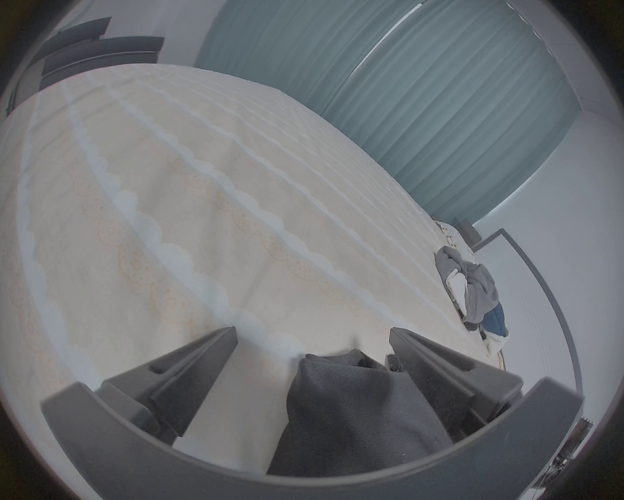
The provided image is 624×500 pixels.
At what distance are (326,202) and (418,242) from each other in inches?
12.81

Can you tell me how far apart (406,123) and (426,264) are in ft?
4.32

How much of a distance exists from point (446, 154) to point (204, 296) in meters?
1.71

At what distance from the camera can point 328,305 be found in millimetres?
126

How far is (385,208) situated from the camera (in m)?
0.38

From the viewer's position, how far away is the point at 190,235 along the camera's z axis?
94 mm

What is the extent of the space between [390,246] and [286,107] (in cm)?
61.0

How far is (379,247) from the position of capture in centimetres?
23.5

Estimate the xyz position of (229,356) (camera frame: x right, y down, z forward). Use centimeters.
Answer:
(-4.1, 5.4, 7.2)

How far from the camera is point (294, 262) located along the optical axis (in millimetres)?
132

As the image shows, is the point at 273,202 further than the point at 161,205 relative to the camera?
Yes

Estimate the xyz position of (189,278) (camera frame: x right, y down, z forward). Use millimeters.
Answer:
(-67, 16, 81)

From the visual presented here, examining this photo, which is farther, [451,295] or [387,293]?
[451,295]

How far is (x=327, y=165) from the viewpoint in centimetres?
31.1

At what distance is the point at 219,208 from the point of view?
118 mm

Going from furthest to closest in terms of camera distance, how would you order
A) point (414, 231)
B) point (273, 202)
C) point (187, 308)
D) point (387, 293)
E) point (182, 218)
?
point (414, 231), point (387, 293), point (273, 202), point (182, 218), point (187, 308)

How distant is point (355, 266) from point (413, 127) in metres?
1.50

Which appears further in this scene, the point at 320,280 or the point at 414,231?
the point at 414,231

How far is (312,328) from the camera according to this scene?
10.8cm

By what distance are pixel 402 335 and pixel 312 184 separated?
0.20m

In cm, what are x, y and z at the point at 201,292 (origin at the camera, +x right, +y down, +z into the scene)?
(-6.0, 2.3, 8.1)

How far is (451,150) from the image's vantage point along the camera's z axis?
3.278 ft

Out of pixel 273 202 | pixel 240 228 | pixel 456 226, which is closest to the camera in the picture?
pixel 240 228
